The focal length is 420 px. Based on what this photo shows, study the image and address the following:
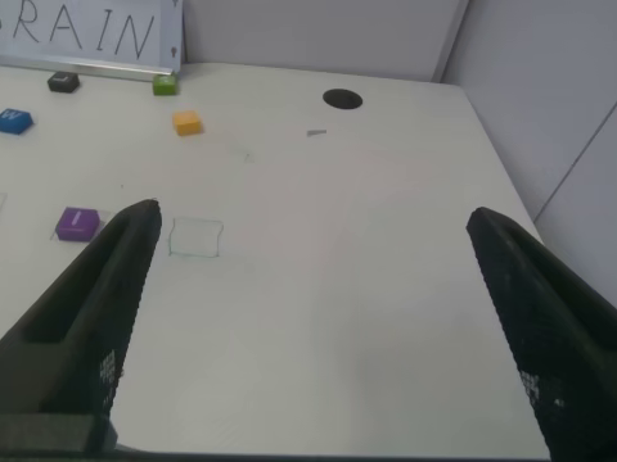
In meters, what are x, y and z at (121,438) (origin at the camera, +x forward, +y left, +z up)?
(0.271, 0.127, -0.141)

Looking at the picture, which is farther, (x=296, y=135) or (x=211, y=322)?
(x=296, y=135)

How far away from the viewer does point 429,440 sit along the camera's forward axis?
296 mm

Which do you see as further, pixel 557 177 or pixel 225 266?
pixel 557 177

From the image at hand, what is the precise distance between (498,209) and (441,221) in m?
0.075

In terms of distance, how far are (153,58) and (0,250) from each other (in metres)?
0.357

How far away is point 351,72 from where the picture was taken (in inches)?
26.98

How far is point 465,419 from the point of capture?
310 mm

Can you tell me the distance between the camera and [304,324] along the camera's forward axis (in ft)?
1.147

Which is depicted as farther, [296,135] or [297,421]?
[296,135]

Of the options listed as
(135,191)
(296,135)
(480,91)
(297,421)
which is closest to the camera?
(297,421)

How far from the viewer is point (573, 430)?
0.085m

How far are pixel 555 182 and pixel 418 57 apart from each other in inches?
12.45

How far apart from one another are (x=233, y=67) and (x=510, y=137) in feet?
1.372

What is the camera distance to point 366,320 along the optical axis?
1.180 feet

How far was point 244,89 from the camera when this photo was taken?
61.3cm

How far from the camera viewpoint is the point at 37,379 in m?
0.067

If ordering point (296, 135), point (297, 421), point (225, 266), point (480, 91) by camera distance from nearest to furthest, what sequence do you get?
point (297, 421) → point (225, 266) → point (296, 135) → point (480, 91)

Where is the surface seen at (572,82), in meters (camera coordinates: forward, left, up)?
(0.459, -0.279, 0.157)

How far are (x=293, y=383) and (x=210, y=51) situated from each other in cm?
53.9

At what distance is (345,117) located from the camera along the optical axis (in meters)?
0.588

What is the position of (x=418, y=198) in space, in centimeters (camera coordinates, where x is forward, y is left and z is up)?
(48.2, -12.4, 3.7)

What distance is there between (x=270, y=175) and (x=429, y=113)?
0.920ft
